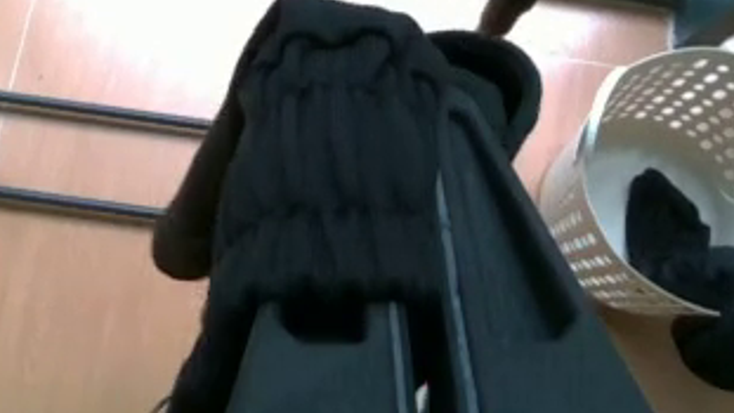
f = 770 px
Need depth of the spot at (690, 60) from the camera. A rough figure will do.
Approximately 107cm.
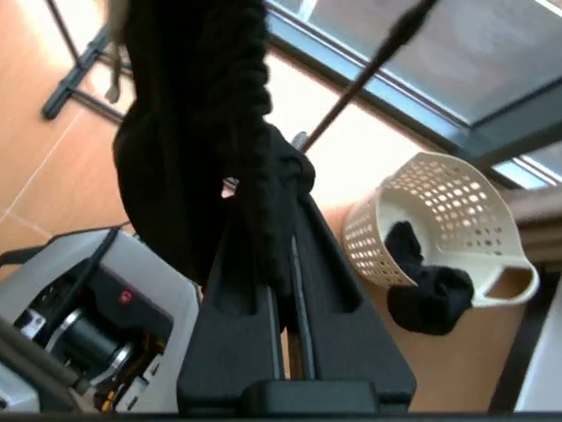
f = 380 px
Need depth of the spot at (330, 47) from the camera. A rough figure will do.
Approximately 130cm.
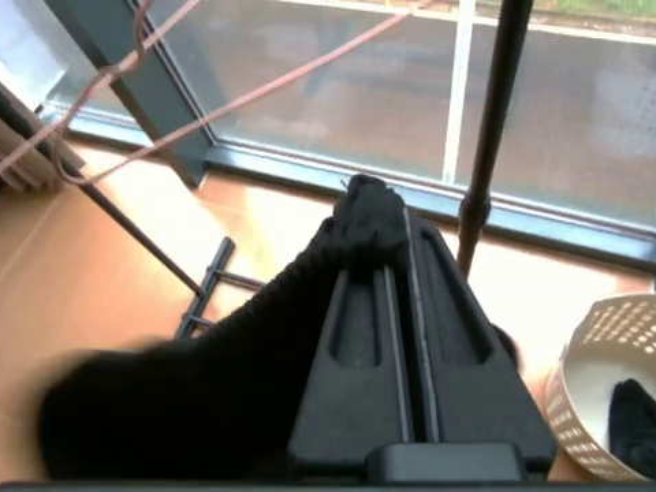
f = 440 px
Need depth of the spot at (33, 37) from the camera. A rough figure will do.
Approximately 146cm.
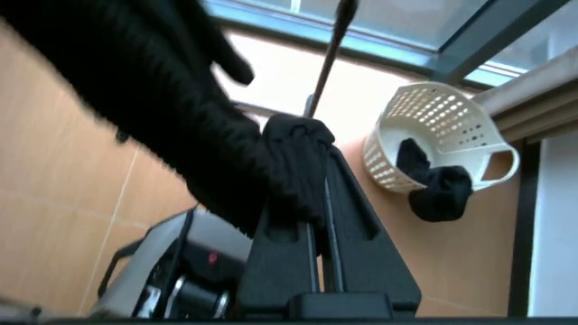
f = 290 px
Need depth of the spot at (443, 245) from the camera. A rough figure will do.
Approximately 121cm.
